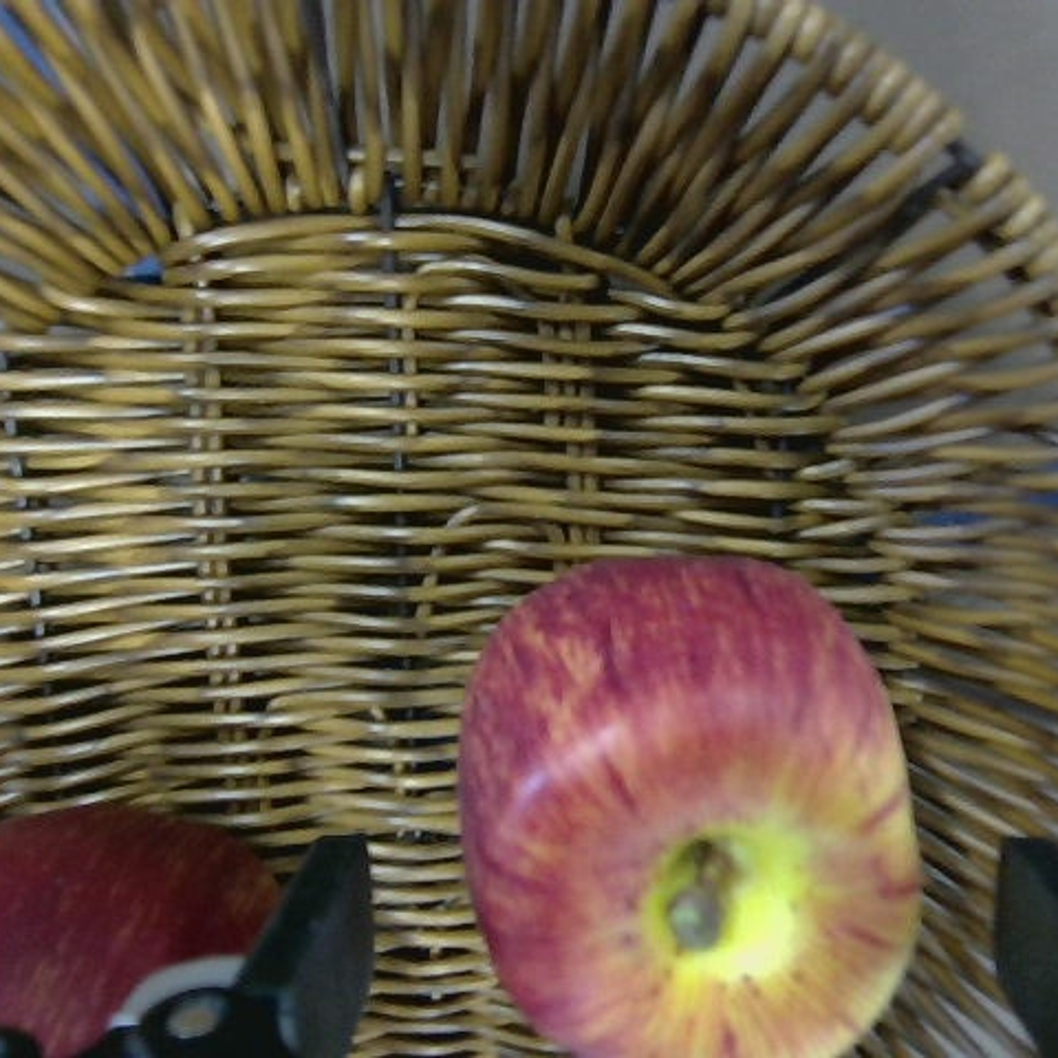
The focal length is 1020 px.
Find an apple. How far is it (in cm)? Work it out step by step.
Position in the image: (691, 843)
Edge pixels: (461, 806), (911, 806)
Size in pixels = 911 - 461 = 450 px
Actual size ≈ 5.9 cm
Depth = focal length × actual size / size in pixels = 1020 × 5.9 / 450 = 13.4 cm
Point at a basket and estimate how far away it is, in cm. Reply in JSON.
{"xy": [298, 329], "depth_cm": 17.1}
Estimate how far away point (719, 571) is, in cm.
14.0
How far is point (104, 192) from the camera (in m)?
0.157
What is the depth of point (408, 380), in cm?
17.3
